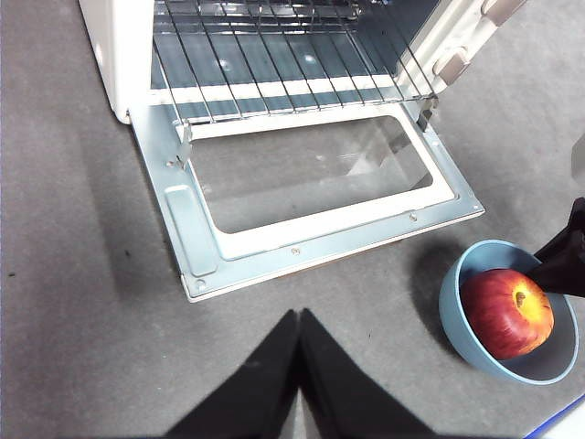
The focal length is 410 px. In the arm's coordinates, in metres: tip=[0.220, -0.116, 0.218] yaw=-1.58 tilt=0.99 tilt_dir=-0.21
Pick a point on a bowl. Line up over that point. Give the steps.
Bowl: at (547, 365)
Where the gripper would land: (214, 425)
Offset right in the image ≈ 0.259 m
Offset up in the image ≈ 0.048 m
Image right, in the arm's axes = (cos(yaw), sin(yaw)) = (cos(-1.58), sin(-1.58)) = (-0.009, -1.000)
Image up, in the arm's axes = (-sin(yaw), cos(yaw)) = (1.000, -0.009)
Move = offset right × image right + offset up × image up = 0.259 × (-0.009, -1.000) + 0.048 × (1.000, -0.009) = (0.046, -0.259) m
New position = tip + move = (0.220, -0.116) + (0.046, -0.259) = (0.266, -0.375) m
Distance to move = √(0.046² + (-0.259)²) = 0.263 m
Already lined up (within 0.02 m)? 0.263 ≥ 0.02, so no
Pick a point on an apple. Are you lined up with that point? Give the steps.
Apple: at (508, 313)
Where the gripper would land: (214, 425)
Offset right in the image ≈ 0.216 m
Offset up in the image ≈ 0.081 m
Image right, in the arm's axes = (cos(yaw), sin(yaw)) = (cos(-1.58), sin(-1.58)) = (-0.009, -1.000)
Image up, in the arm's axes = (-sin(yaw), cos(yaw)) = (1.000, -0.009)
Move = offset right × image right + offset up × image up = 0.216 × (-0.009, -1.000) + 0.081 × (1.000, -0.009) = (0.079, -0.217) m
New position = tip + move = (0.220, -0.116) + (0.079, -0.217) = (0.299, -0.333) m
Distance to move = √(0.079² + (-0.217)²) = 0.231 m
Lined up (within 0.02 m)? 0.231 ≥ 0.02, so no
